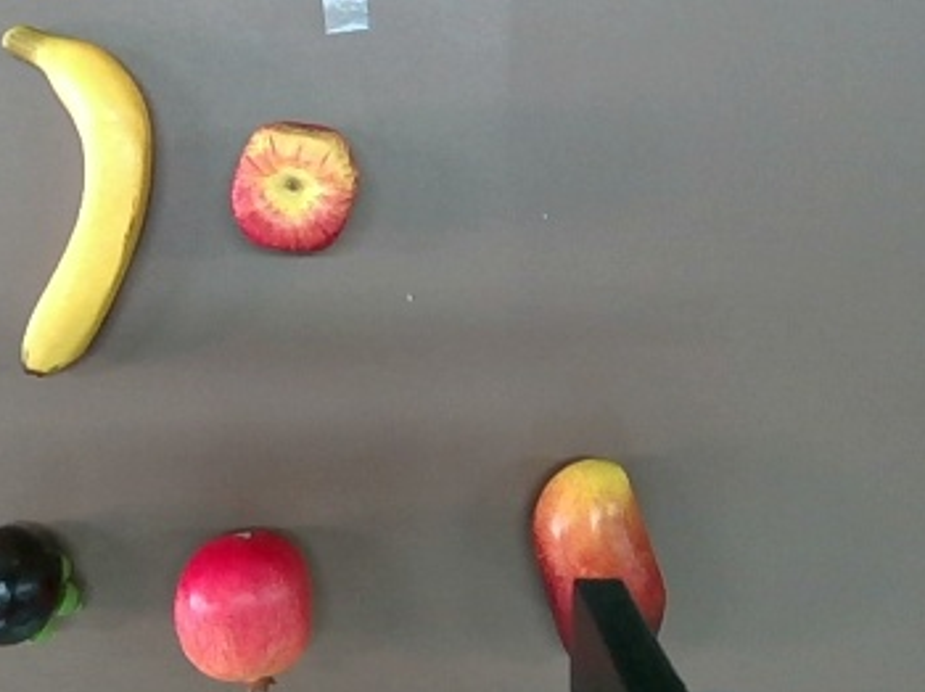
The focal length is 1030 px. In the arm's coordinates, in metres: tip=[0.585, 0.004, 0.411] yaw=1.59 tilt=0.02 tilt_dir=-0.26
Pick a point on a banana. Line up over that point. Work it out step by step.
Banana: pixel (93, 191)
Spot straight below the gripper: (328, 248)
Error right in the picture ≈ -0.123 m
Error up in the picture ≈ 0.037 m
Picture right, in the arm's axes = (cos(yaw), sin(yaw)) = (cos(1.59), sin(1.59)) = (-0.019, 1.000)
Picture up, in the arm's axes = (-sin(yaw), cos(yaw)) = (-1.000, -0.019)
Move = error right × picture right + error up × picture up = -0.123 × (-0.019, 1.000) + 0.037 × (-1.000, -0.019) = (-0.035, -0.124) m
Target = tip + move = (0.585, 0.004) + (-0.035, -0.124) = (0.550, -0.120) m
Distance to move = √((-0.035)² + (-0.124)²) = 0.129 m
Lined up to begin with (within 0.02 m)? 0.129 ≥ 0.02, so no
